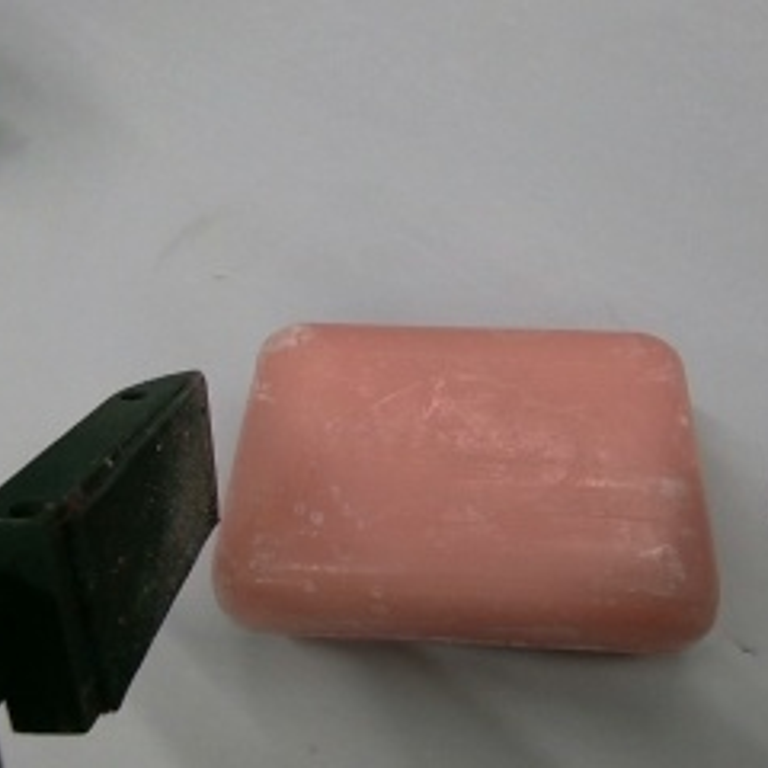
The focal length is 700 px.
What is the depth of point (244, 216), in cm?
18.3
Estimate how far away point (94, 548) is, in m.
0.07
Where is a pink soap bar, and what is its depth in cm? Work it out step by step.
Location: (468, 504)
Opposite edges: (235, 475), (701, 496)
Size in pixels = sqrt((701 - 235)^2 + (496 - 475)^2) = 466 px
Actual size: about 7.3 cm
Distance from the camera = focal length * actual size / size in pixels = 700 * 7.3 / 466 = 11.0 cm
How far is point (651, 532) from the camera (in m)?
0.10
